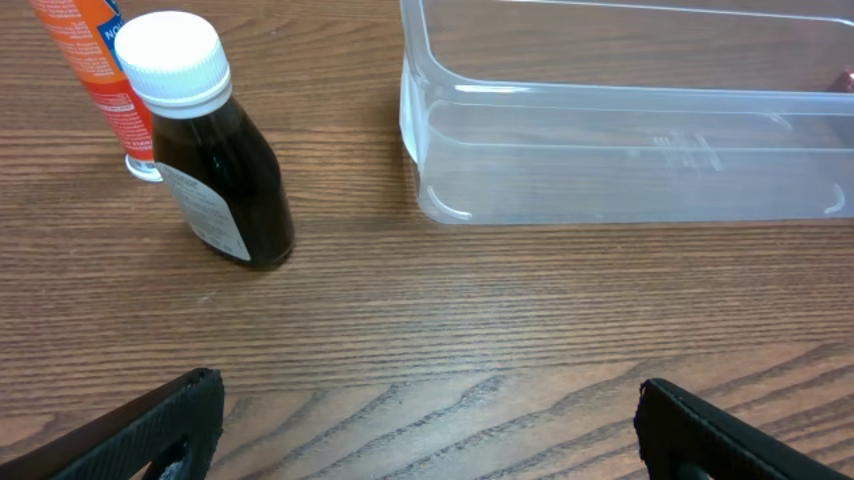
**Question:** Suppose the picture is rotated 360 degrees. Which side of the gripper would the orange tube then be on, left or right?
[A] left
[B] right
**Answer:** A

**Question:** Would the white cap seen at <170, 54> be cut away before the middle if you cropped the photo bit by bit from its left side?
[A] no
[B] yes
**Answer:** B

